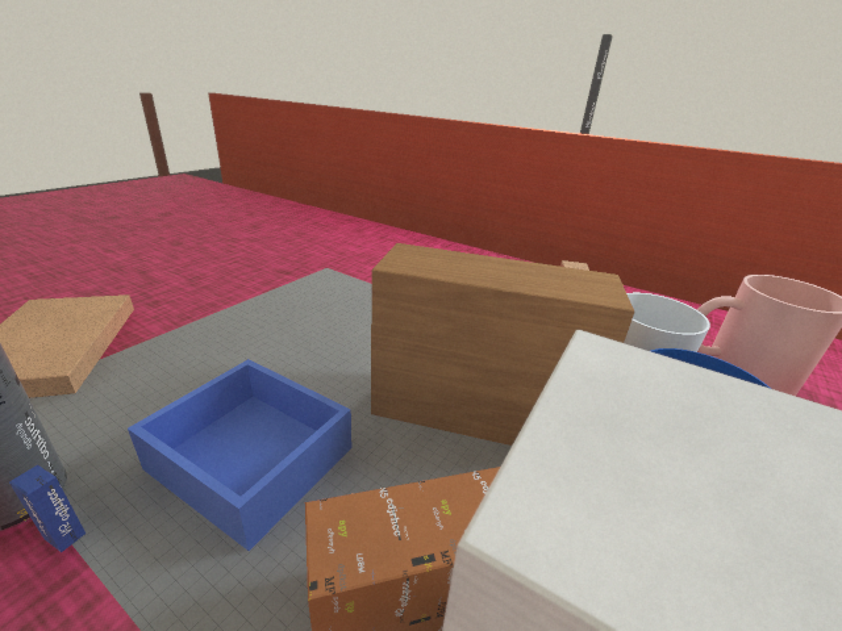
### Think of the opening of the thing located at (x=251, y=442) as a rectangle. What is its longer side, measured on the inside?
About 9.6 centimeters.

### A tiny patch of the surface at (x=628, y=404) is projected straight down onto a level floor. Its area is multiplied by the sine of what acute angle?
About 90 degrees.

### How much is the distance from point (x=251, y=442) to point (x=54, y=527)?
About 11.3 centimeters.

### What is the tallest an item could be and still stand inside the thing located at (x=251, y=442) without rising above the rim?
About 3.3 centimeters.

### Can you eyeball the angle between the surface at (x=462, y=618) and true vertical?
About 0 degrees.

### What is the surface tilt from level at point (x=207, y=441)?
About 0 degrees.

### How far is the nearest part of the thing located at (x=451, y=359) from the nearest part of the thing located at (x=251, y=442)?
About 3.7 centimeters.

